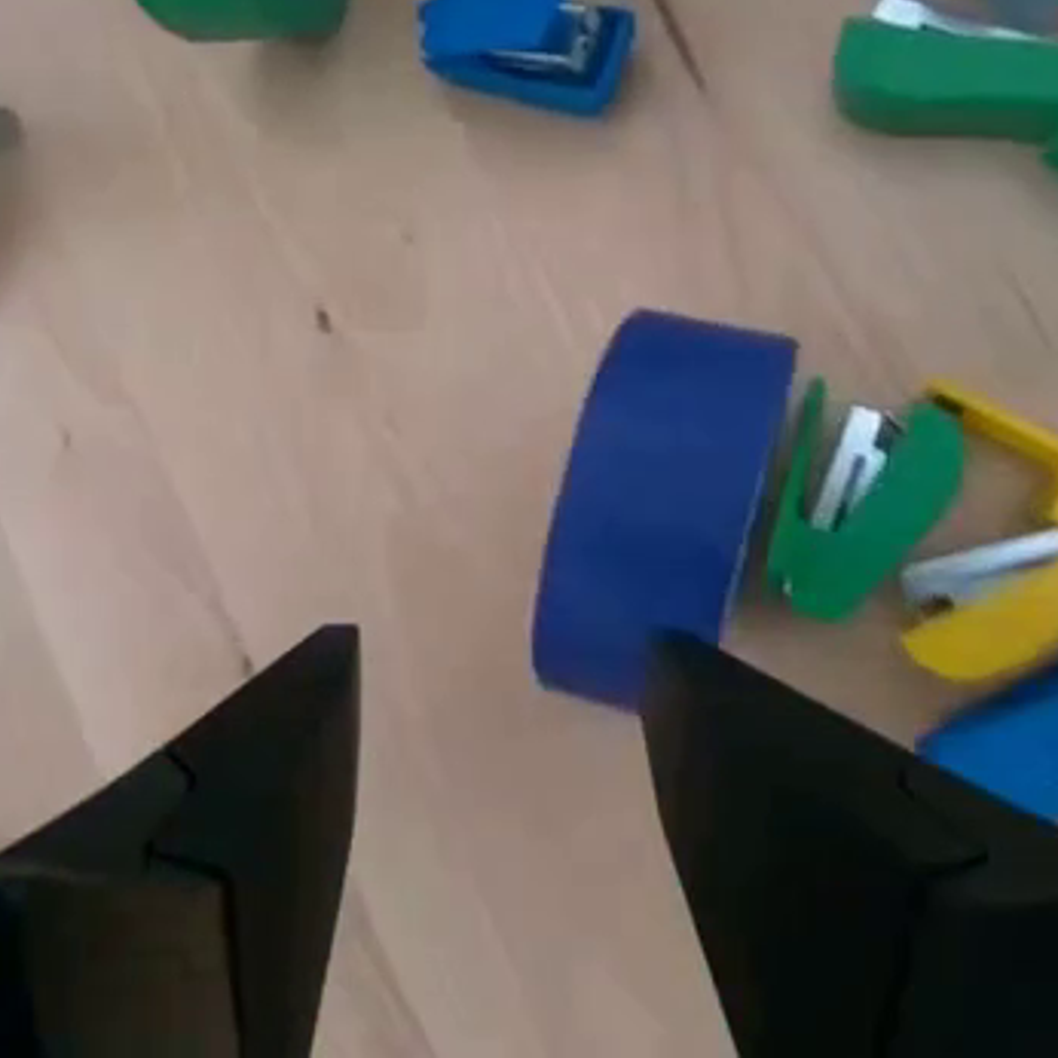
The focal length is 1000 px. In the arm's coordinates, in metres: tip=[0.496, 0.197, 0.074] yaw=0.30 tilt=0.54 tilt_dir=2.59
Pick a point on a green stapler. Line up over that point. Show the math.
Green stapler: at (860, 509)
Spot straight below the gripper: (581, 649)
Error right in the picture ≈ 0.038 m
Error up in the picture ≈ 0.021 m
Picture right, in the arm's axes = (cos(yaw), sin(yaw)) = (cos(0.30), sin(0.30)) = (0.955, 0.296)
Picture up, in the arm's axes = (-sin(yaw), cos(yaw)) = (-0.296, 0.955)
Move = error right × picture right + error up × picture up = 0.038 × (0.955, 0.296) + 0.021 × (-0.296, 0.955) = (0.030, 0.031) m
Target = tip + move = (0.496, 0.197) + (0.030, 0.031) = (0.526, 0.228) m
Length of the move = √(0.030² + 0.031²) = 0.043 m
Lined up to begin with (within 0.02 m)? 0.043 ≥ 0.02, so no
